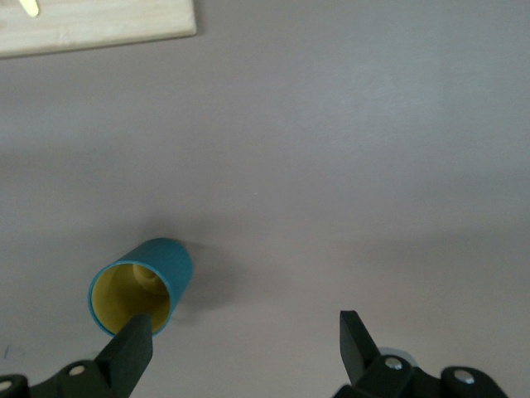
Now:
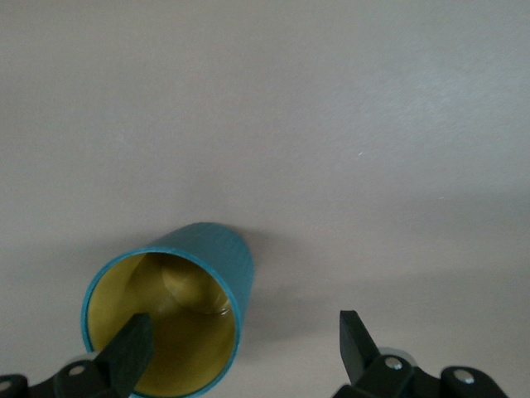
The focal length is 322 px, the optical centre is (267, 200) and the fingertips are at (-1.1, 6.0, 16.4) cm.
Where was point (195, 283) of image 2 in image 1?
[153, 277]
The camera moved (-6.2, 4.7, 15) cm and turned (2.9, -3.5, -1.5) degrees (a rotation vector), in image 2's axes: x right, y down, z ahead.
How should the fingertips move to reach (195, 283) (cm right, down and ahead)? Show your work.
Match in image 1: (153, 277)
Lens distortion: small
With the camera's turn undone = (153, 277) rotated by (-2.9, 3.5, 1.5) degrees = (171, 290)
Parallax in x = 171 - 195 = -24 px
Pixels from centre = 171 - 267 = -96 px
Depth = (focal length × move right - pixels from centre × move ahead) / parallax = (322 × (-6.2) - (-96) × 15) / (-24) = (-1996.4 - (-1440)) / (-24) = -556.4 / (-24) = 23.2 cm
Right of the camera = (x - centre x) × depth / focal length = (195 - 267) × 23.2 / 322 = -5.2 cm
Down from the camera = (y - centre y) × depth / focal length = (283 - 200) × 23.2 / 322 = 6.0 cm
From the fingertips = (right, down, depth) - fingertips = (-5.2, 6.0, 23.2) - (-1.1, 6.0, 16.4) = (-4.1, 0.0, 6.8) cm
Between the fingers? no
